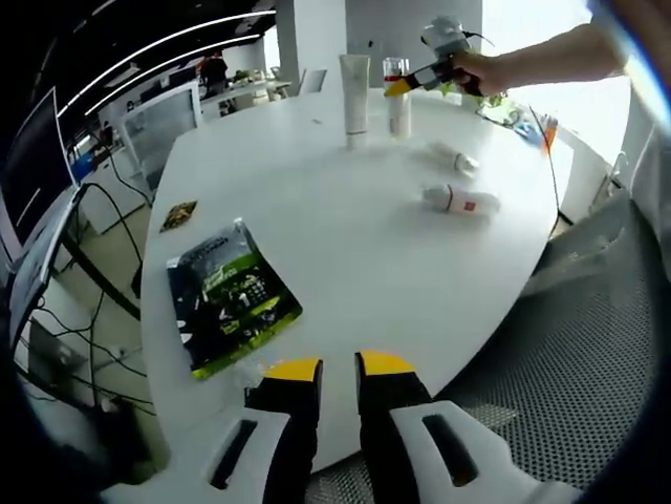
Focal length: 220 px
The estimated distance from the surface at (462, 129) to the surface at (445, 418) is 74.3 cm.
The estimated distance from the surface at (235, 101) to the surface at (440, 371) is 456.9 cm.
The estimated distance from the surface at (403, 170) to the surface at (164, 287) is 37.7 cm.
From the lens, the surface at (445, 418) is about 4.9 cm away.
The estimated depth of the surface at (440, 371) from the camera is 14.1 cm.
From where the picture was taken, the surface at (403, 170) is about 33.4 cm away.
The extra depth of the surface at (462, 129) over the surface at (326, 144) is 12.5 cm.
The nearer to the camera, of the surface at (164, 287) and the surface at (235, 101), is the surface at (164, 287).
